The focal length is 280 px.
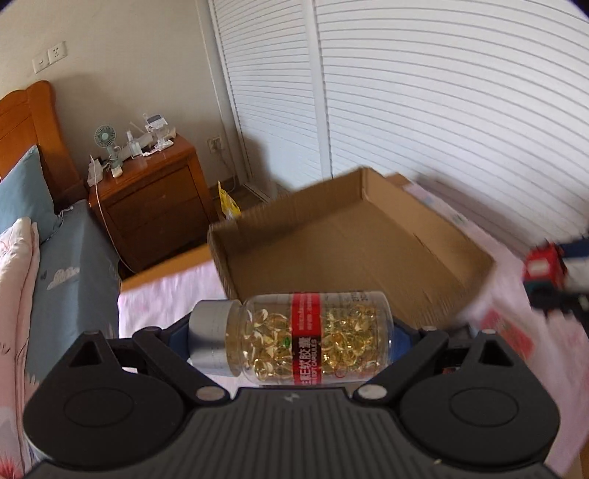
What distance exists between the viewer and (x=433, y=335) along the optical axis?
9.1 cm

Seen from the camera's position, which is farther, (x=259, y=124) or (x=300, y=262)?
(x=259, y=124)

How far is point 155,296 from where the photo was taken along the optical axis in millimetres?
365

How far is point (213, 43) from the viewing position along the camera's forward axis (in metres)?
1.087

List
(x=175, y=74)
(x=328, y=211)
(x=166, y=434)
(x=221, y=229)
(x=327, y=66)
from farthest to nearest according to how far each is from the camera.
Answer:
1. (x=175, y=74)
2. (x=327, y=66)
3. (x=328, y=211)
4. (x=221, y=229)
5. (x=166, y=434)

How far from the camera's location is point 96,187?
2.970 ft

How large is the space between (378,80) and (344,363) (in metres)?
0.616

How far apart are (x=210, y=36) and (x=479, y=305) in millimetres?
1497

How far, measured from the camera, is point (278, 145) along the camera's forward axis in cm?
113.7

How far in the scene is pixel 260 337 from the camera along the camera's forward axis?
10.5 centimetres

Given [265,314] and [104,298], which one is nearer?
[265,314]

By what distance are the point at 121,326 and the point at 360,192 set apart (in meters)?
0.423

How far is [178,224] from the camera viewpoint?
3.666 ft

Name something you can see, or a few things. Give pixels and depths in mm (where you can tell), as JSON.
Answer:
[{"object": "train", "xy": [544, 264]}, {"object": "clear capsule bottle", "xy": [309, 337]}, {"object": "wooden nightstand", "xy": [154, 198], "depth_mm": 988}]

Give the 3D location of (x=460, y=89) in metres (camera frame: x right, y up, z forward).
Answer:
(0.305, 0.277, 0.382)

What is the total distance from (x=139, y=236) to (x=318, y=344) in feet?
3.719

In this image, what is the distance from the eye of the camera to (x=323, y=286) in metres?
0.327

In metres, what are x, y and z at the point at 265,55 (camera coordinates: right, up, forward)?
(-0.106, 0.685, 0.852)
